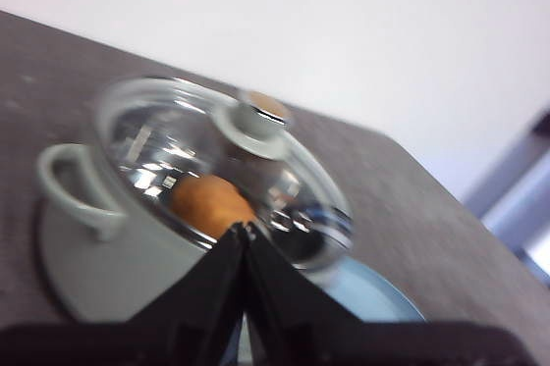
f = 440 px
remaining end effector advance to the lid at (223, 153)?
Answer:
about 22.6 cm
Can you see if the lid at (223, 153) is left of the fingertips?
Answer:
yep
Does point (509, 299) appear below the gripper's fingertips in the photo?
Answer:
yep
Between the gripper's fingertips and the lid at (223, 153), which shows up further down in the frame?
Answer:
the gripper's fingertips
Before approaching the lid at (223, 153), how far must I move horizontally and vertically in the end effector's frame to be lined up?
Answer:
1.6 cm left; 6.1 cm down
